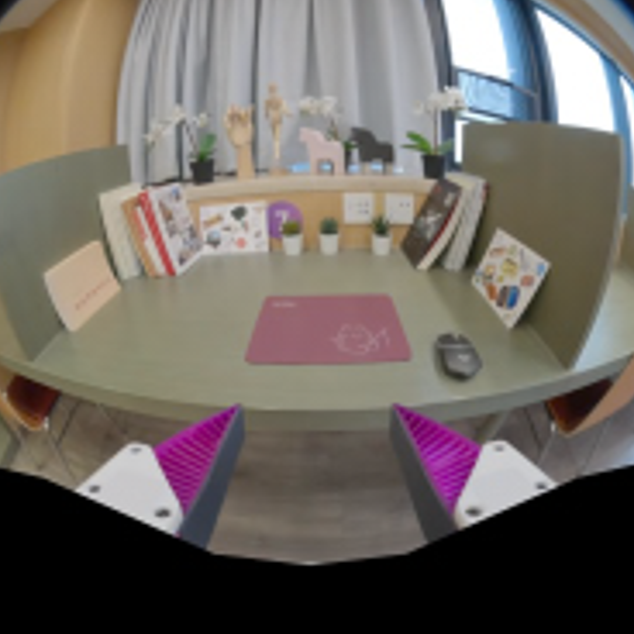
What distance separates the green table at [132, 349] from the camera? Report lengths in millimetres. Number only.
483
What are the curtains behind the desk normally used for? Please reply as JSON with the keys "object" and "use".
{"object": "curtains", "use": "covering a window to block light and give privacy"}
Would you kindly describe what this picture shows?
A gripper with magenta ribbed fingers faces a greenish desk with a mouse, a mat, books, cards and small potted plants, with more plants and figurines on a ledge in front of grey curtains.
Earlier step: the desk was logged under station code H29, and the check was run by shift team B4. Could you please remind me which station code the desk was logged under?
The desk was logged under station code H29.
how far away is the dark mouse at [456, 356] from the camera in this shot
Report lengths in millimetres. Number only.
409
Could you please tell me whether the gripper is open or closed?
It is open.
